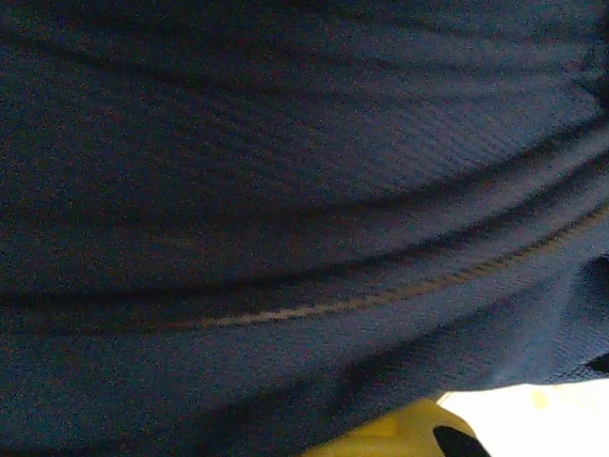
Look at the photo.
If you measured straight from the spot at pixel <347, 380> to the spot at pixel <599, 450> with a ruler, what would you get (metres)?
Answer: Around 0.116 m, point to point.
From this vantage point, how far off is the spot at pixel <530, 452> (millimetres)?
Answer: About 140 mm from the camera.
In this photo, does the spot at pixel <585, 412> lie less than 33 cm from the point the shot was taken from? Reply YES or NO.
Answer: YES
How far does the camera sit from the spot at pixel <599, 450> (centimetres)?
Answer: 14.1 cm.
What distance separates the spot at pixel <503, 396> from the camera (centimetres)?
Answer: Estimated at 14.4 cm.
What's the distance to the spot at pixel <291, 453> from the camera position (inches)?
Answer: I'd say 2.3 in.
